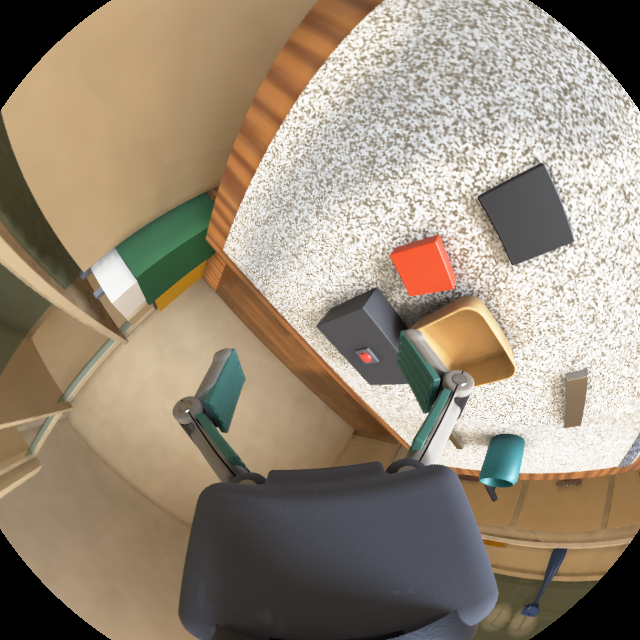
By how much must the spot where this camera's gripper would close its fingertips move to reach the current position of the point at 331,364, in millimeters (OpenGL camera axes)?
(29, -89, -431)

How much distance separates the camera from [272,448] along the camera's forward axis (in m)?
2.747

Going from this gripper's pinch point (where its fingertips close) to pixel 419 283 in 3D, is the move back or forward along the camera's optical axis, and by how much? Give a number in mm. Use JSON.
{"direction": "forward", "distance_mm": 113}

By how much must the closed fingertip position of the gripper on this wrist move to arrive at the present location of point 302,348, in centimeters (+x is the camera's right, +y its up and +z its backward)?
(-18.5, -28.1, -229.4)

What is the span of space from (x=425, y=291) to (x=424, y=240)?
6.1 centimetres

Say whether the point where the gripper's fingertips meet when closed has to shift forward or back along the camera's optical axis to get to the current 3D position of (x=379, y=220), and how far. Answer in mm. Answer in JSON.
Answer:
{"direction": "forward", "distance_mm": 111}

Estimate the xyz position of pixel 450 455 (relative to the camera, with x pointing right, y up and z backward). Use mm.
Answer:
(414, -430, -560)

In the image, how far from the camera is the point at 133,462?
1734mm

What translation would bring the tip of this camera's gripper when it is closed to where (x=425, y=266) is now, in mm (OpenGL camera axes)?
(116, 80, -94)

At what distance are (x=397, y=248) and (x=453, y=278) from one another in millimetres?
74

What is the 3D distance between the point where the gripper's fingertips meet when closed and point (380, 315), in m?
0.194

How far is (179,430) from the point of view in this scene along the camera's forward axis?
219.1 centimetres

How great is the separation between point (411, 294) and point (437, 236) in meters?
0.080

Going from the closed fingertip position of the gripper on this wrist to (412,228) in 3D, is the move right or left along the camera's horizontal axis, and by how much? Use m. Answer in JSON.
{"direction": "right", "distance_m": 0.104}

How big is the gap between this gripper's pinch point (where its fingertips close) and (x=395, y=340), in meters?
0.208

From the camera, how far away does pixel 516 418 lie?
302 mm

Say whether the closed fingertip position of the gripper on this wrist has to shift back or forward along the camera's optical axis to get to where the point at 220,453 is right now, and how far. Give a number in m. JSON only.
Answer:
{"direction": "back", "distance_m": 0.068}

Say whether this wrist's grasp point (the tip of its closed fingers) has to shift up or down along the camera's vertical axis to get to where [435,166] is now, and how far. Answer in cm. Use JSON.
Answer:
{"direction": "up", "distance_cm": 16.8}

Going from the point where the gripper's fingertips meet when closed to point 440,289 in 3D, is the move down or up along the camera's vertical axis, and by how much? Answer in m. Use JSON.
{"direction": "up", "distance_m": 0.056}

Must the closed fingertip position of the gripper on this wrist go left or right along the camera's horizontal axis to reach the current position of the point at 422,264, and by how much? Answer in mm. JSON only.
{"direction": "right", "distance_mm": 112}
